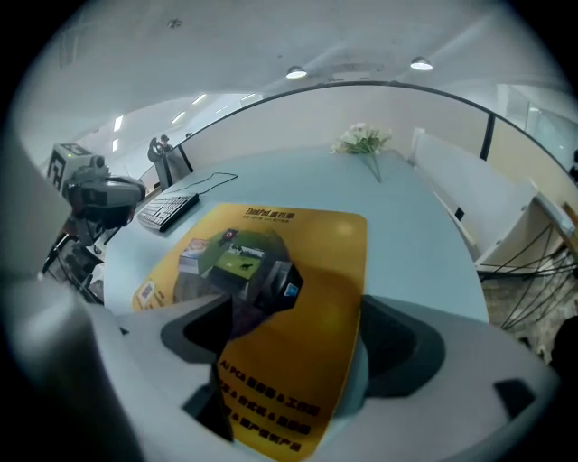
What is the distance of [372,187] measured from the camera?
8.88 inches

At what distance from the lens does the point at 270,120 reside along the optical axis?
530mm

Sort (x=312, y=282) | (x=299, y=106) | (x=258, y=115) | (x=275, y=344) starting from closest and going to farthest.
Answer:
(x=275, y=344), (x=312, y=282), (x=299, y=106), (x=258, y=115)

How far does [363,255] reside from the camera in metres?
0.13

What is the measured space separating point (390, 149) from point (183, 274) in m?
0.68

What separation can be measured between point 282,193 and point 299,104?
486 mm

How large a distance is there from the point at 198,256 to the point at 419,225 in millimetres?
307

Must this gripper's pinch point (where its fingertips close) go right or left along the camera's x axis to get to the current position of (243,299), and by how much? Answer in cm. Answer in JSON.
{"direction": "left", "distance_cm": 4.0}

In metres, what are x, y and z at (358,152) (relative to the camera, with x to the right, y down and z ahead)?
(0.213, -0.246, 0.382)

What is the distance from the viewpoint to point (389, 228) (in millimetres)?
150

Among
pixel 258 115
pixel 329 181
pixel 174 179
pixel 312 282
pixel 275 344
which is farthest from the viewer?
pixel 174 179

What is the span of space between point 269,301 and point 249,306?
0.02 m

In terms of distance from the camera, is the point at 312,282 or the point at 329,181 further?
the point at 329,181

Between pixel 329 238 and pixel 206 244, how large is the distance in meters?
0.17

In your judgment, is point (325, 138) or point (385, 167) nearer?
point (385, 167)

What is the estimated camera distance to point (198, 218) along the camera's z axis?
25.2 cm

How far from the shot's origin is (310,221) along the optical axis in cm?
18.2

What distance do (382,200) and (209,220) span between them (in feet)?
1.00

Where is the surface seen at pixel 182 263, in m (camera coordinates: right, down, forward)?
(-0.161, 0.051, 0.163)

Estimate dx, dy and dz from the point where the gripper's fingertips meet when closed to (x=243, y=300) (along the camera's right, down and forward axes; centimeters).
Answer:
(-4.0, 1.6, 0.8)

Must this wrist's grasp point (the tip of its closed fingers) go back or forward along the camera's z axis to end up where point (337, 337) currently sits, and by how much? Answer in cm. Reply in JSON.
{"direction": "back", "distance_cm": 2.5}

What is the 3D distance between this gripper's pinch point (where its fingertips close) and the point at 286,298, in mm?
10

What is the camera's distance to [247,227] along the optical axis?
0.20 metres

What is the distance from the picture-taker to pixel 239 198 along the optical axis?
28.2cm

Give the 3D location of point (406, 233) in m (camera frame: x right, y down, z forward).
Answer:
(0.140, 0.007, 0.139)

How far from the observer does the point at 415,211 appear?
162 mm

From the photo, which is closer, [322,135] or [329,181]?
[329,181]
